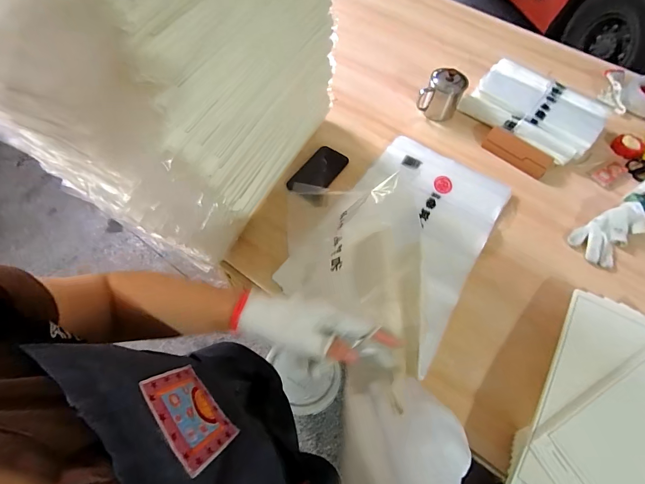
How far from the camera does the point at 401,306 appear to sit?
418 millimetres

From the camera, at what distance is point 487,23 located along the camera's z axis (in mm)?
1053

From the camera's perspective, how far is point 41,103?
266 mm

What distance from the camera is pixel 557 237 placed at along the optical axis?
0.707m

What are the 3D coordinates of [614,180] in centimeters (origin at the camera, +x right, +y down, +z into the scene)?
(66.1, -14.0, 77.2)

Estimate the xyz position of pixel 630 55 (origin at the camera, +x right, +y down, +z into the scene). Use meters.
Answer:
(1.654, -1.002, 1.832)

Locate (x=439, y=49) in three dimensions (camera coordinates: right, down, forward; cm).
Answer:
(34.9, -57.6, 102.2)

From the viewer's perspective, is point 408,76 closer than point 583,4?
Yes

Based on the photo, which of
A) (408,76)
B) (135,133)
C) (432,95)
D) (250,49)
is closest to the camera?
(135,133)

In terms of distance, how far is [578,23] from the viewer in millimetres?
1988

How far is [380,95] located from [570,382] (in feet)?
2.521

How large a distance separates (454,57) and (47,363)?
3.789ft

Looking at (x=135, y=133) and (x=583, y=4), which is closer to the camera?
(x=135, y=133)

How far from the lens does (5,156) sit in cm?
194.1

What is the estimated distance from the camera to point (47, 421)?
0.656 feet

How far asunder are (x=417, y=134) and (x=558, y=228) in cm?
38.0

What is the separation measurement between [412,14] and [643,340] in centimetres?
106.4

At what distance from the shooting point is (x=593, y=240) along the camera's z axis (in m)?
0.690

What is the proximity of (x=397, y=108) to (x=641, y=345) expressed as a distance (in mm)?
700

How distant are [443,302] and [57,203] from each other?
181.1 centimetres

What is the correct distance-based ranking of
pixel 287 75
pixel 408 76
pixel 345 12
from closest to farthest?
pixel 287 75 < pixel 408 76 < pixel 345 12

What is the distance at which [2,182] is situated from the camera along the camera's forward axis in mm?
1852

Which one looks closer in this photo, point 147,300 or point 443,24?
point 147,300
